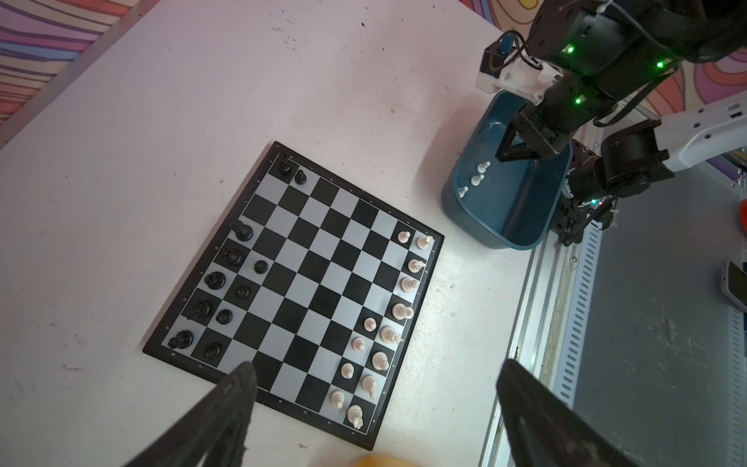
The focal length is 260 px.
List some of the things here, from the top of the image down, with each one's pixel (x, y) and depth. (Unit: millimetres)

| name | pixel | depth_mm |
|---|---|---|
| black chess piece | [243, 232] | 312 |
| black and white chessboard | [310, 278] | 342 |
| black chess piece | [216, 280] | 300 |
| white chess piece | [407, 284] | 360 |
| white chess piece | [400, 311] | 341 |
| black chess piece | [223, 317] | 302 |
| white chess piece | [388, 334] | 336 |
| black chess piece | [183, 339] | 285 |
| black chess piece | [213, 350] | 295 |
| white chess piece | [379, 362] | 322 |
| white chess piece | [368, 383] | 321 |
| white chess piece | [337, 397] | 311 |
| white chess piece | [355, 414] | 312 |

